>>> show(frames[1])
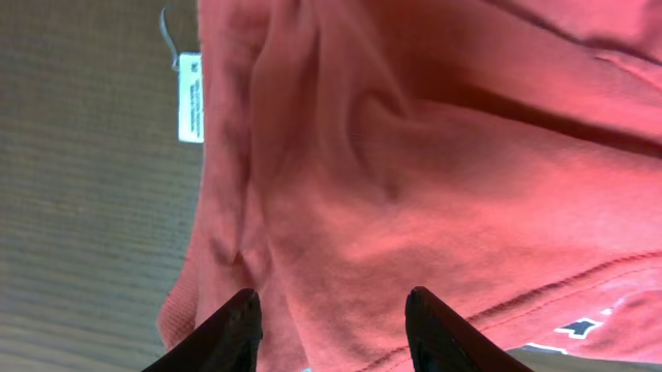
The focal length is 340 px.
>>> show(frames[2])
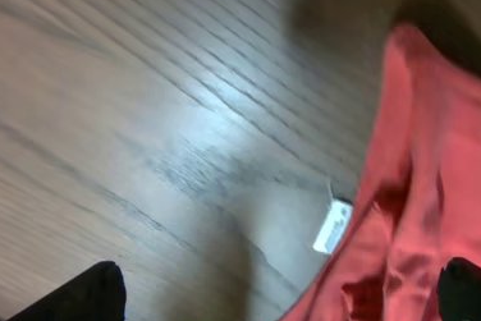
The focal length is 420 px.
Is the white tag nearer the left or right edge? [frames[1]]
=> left
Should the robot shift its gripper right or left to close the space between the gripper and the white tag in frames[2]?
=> right
